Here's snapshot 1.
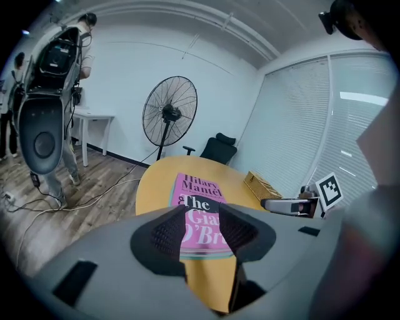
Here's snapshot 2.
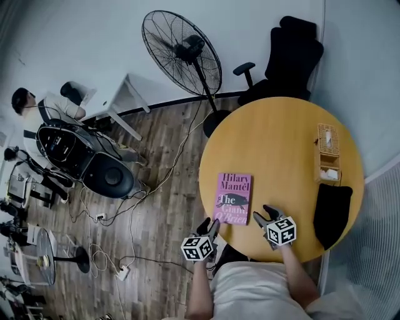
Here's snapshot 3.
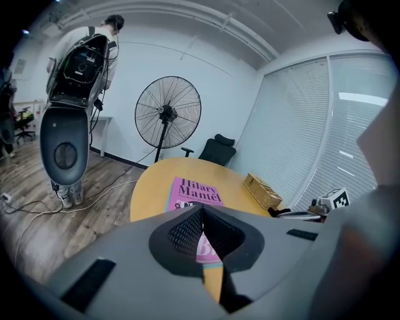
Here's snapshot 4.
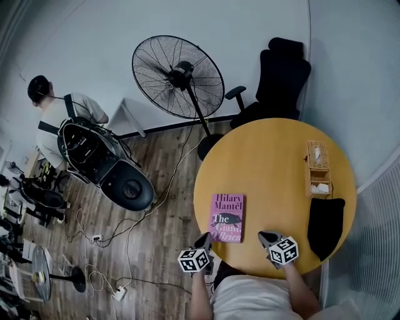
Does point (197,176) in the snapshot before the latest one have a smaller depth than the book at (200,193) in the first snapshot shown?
no

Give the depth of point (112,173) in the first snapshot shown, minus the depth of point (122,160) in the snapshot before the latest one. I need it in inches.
-12.8 inches

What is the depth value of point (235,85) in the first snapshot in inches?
about 49.7 inches

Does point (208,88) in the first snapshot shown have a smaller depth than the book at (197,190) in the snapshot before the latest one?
no

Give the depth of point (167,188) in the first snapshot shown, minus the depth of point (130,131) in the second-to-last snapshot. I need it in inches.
-38.3 inches

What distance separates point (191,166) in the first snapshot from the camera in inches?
about 23.1 inches

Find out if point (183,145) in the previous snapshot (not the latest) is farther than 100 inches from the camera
no

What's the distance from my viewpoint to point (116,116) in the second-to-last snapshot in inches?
about 45.0 inches

